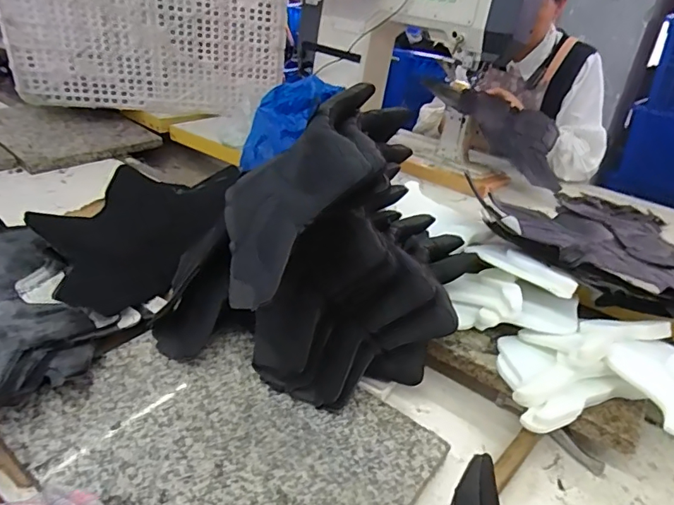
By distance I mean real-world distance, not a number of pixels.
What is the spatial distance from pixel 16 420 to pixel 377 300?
39.7 cm

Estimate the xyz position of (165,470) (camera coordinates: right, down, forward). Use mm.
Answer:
(-167, 214, 497)

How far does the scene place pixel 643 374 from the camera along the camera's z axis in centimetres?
52.7

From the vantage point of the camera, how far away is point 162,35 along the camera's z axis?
1176 millimetres

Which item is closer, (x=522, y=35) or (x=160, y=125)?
(x=522, y=35)

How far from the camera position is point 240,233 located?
0.58 meters

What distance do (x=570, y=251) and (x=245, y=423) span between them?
493 mm

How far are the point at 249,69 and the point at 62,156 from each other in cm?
47.8

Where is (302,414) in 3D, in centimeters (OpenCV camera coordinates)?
(-3.7, 18.4, 56.0)

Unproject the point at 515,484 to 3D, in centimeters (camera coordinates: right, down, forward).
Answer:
(19.6, 25.5, 52.3)

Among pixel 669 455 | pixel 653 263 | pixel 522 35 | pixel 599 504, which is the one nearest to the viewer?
pixel 599 504

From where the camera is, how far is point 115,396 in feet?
1.86

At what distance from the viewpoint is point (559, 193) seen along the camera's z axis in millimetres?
1035

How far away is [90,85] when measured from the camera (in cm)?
122.3

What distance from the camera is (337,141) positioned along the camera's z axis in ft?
1.74

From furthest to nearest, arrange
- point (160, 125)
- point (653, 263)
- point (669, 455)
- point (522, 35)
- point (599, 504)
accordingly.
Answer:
1. point (160, 125)
2. point (522, 35)
3. point (653, 263)
4. point (669, 455)
5. point (599, 504)

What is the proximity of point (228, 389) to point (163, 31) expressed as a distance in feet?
3.05

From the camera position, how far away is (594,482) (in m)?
0.53

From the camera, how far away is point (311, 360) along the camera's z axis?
1.885ft

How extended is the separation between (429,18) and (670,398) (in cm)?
87.3

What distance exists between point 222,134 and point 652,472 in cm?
103.4

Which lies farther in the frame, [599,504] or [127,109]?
[127,109]
